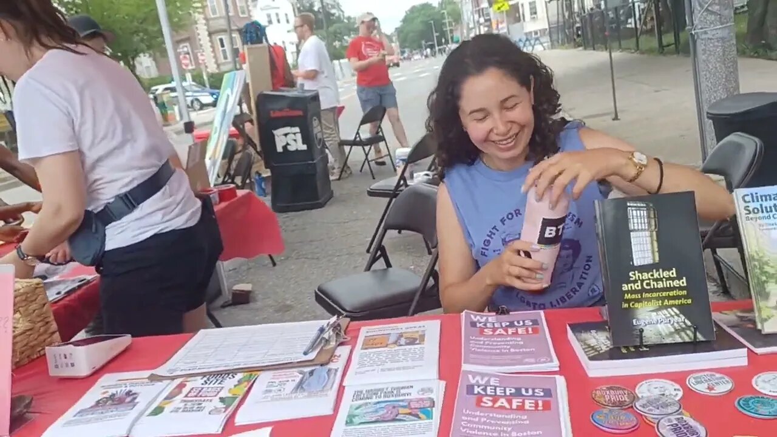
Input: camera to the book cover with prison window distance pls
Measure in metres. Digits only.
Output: 1.47
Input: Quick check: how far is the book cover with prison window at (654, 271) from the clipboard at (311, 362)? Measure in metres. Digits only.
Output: 0.55
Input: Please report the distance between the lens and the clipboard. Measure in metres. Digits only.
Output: 1.63
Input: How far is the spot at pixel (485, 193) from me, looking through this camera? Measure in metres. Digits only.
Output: 1.93
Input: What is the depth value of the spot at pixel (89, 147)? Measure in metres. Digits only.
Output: 1.95
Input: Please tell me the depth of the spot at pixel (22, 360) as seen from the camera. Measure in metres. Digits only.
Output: 1.82
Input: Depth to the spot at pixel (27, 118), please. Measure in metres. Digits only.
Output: 1.87
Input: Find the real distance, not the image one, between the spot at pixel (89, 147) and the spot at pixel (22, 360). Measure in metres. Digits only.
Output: 0.42
